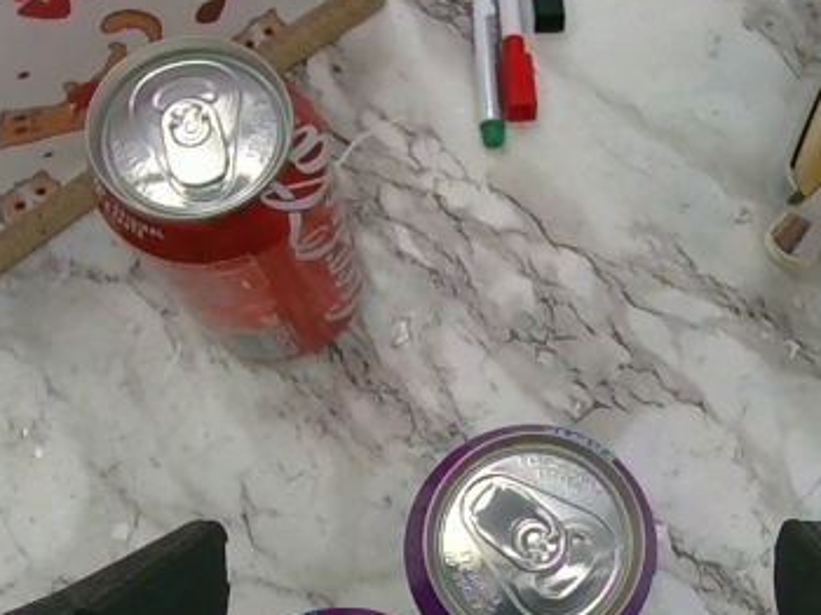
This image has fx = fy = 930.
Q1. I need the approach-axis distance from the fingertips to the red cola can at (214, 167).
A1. Around 12.5 cm.

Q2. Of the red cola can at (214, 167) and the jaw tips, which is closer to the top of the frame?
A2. The red cola can at (214, 167).

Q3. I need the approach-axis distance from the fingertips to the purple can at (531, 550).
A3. Around 3.9 cm.

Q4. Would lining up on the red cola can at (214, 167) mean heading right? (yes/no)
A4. No.

